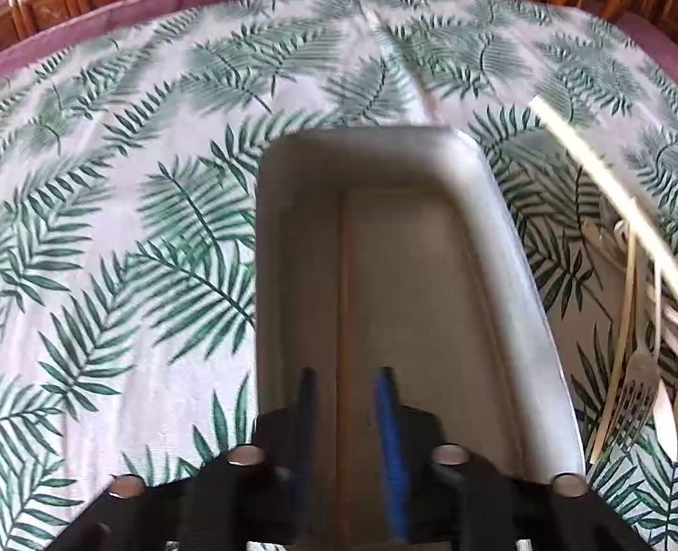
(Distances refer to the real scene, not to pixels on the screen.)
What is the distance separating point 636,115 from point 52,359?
1.911ft

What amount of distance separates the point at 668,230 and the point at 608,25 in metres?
0.52

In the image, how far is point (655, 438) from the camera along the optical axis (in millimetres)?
166

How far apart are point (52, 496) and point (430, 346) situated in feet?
0.76

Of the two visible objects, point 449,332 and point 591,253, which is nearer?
point 449,332

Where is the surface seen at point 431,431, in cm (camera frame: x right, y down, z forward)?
(2.2, 3.7, 8.7)

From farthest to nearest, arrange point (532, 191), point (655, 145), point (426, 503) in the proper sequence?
point (655, 145), point (532, 191), point (426, 503)

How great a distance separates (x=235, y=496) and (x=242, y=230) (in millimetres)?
190

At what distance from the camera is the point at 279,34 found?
1.229 feet

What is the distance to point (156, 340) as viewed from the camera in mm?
202

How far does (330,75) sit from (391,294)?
0.23m

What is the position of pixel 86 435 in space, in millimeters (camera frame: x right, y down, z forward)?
(-139, 87, 172)

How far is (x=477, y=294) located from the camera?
0.697ft

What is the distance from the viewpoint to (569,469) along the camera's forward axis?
124 mm

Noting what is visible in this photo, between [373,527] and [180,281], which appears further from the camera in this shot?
[180,281]

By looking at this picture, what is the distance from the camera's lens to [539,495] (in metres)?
0.07

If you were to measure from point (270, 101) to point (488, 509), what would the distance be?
323mm

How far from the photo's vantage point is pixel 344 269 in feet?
0.73

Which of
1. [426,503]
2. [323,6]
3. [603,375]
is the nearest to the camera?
[426,503]

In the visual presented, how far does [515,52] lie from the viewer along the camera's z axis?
37.1 cm

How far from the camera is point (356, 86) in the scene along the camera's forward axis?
0.32m

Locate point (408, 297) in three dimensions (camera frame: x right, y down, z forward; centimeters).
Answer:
(3.8, 1.2, 21.3)

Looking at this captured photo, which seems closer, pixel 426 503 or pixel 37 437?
pixel 426 503
